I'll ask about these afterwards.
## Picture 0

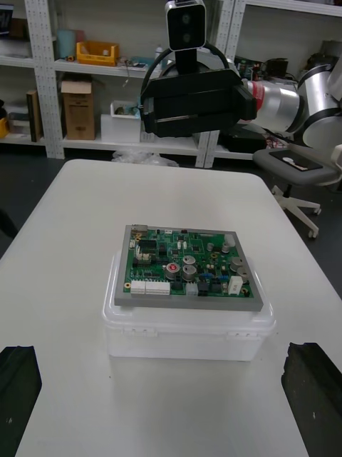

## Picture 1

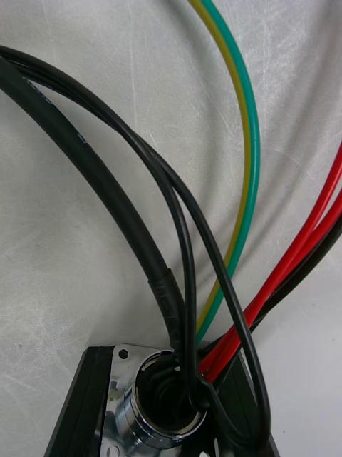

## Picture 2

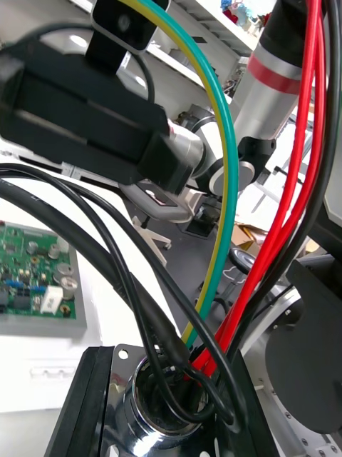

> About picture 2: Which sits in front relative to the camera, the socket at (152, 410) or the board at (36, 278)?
The socket.
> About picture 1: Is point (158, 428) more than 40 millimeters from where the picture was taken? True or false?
True.
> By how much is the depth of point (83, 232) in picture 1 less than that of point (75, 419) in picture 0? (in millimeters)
283 millimeters.
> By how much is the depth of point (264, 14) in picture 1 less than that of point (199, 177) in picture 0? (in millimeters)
965 millimeters.
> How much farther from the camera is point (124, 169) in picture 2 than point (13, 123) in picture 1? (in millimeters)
141 millimeters.
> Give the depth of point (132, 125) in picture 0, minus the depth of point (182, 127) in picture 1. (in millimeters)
2374 millimeters.
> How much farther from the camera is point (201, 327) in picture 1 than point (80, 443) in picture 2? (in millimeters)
27 millimeters.
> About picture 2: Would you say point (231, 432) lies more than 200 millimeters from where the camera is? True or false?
False.
